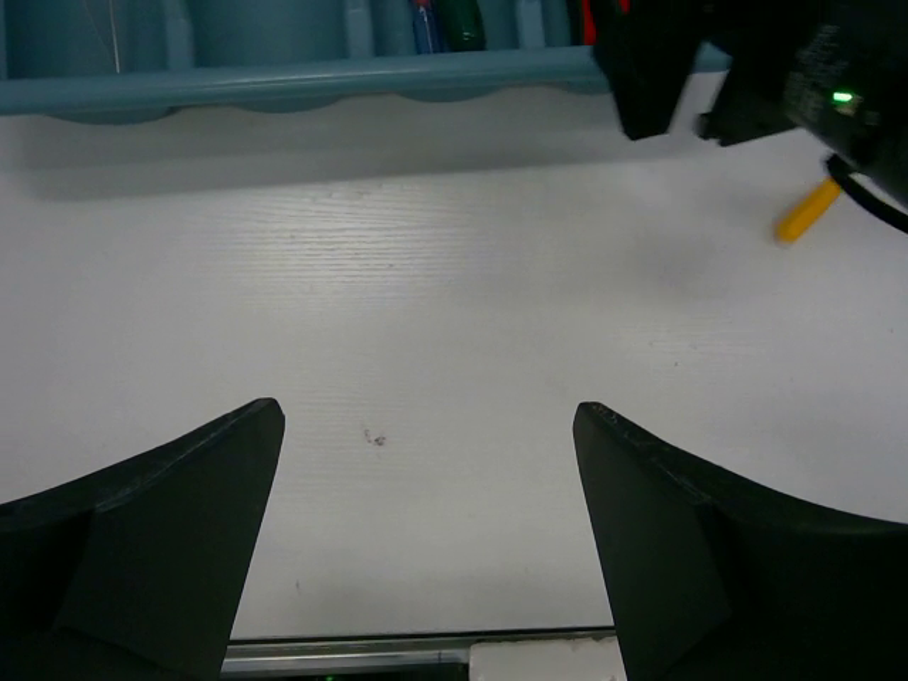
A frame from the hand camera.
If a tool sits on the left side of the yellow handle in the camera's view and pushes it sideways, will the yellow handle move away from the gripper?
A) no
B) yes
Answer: B)
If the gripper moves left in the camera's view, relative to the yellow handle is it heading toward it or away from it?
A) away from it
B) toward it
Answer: A)
